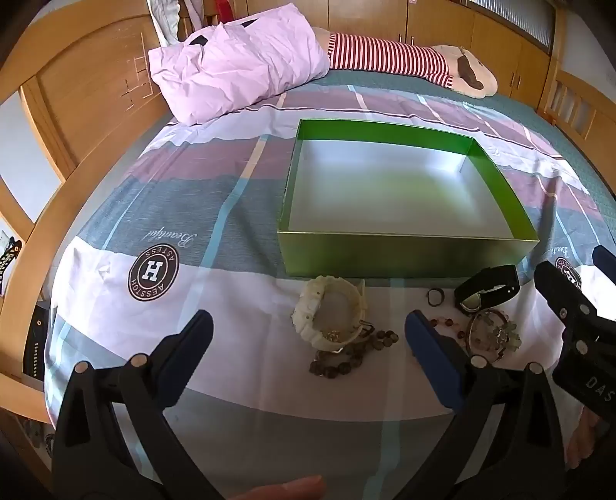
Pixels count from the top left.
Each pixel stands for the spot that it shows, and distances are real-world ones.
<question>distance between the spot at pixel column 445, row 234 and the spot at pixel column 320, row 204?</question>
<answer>Roughly 6.5 inches</answer>
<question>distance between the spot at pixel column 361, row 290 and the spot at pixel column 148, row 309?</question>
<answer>Roughly 9.1 inches</answer>
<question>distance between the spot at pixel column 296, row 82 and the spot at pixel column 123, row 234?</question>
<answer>Roughly 23.2 inches</answer>
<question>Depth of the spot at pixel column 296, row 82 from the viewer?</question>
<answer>Roughly 22.3 inches</answer>
